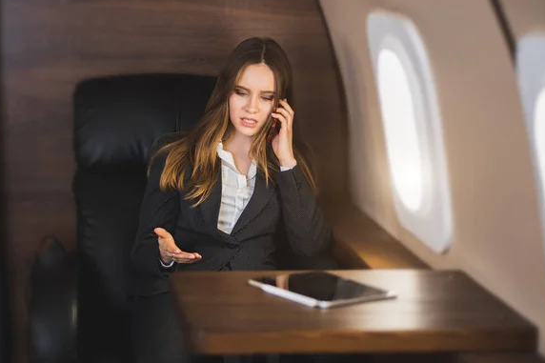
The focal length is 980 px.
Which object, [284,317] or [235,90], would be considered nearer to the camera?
[284,317]

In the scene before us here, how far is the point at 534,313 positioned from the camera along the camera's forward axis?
194cm

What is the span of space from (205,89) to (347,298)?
1.21 meters

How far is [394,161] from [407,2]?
65 cm

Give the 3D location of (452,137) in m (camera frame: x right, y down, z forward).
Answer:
(0.43, -0.11, 2.35)

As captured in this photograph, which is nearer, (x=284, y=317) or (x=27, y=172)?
(x=284, y=317)

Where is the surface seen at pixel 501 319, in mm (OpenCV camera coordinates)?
(455, 274, 1944)

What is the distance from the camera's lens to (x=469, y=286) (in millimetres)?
2201

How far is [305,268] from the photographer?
287cm

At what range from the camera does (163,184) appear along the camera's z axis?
2.74 meters

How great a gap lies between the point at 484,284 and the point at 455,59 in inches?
20.2

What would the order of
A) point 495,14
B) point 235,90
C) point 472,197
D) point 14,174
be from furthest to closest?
point 14,174 > point 235,90 > point 472,197 > point 495,14

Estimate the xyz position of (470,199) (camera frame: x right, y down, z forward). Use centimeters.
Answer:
(46, 4, 229)

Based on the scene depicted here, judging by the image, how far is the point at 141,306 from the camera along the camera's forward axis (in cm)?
274

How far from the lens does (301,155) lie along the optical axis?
2900 millimetres

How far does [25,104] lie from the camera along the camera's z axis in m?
3.30

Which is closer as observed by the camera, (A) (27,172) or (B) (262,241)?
(B) (262,241)

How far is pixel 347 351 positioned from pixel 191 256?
0.73 m

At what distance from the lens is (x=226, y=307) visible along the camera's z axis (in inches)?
77.4

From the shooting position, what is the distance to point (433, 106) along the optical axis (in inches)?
95.3

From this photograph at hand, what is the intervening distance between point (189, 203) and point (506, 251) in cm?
98

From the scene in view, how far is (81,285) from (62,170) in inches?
25.7

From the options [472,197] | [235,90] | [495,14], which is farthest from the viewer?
[235,90]
